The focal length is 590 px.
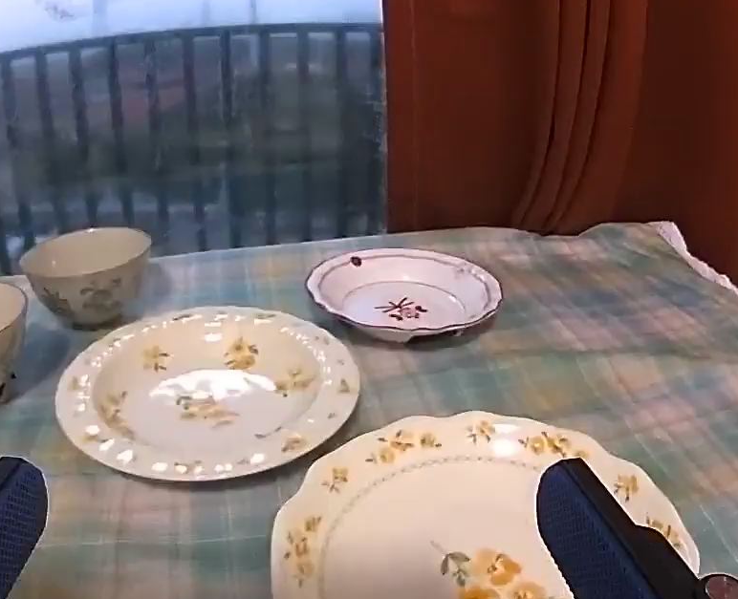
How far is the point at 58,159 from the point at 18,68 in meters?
0.144

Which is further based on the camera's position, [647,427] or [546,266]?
[546,266]

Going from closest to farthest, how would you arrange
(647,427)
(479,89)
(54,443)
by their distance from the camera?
(54,443) → (647,427) → (479,89)

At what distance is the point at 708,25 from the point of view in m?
0.600

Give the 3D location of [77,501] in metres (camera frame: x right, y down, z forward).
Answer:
(-0.170, 0.122, 0.305)

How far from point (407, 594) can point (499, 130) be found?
1.764 ft

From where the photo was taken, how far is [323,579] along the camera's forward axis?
0.256 m

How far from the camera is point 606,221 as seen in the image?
73.3 cm

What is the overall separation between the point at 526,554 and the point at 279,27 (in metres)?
0.685

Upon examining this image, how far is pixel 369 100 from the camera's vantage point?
0.789 meters

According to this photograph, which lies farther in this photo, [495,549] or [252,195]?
[252,195]

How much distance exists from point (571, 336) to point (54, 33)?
0.718m

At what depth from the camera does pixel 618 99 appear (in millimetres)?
617

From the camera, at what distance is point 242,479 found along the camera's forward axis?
33.8 centimetres

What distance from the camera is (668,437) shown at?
0.378 m

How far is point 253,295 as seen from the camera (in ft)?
1.847

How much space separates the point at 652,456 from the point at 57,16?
0.811m

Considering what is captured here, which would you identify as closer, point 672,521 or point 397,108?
point 672,521

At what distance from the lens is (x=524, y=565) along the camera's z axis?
278mm

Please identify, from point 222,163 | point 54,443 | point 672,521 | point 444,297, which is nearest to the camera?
point 672,521

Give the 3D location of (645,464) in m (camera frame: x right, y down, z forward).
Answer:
(0.188, 0.109, 0.353)

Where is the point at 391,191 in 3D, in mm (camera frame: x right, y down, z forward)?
(29, -131, 710)

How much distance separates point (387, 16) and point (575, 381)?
44.3cm
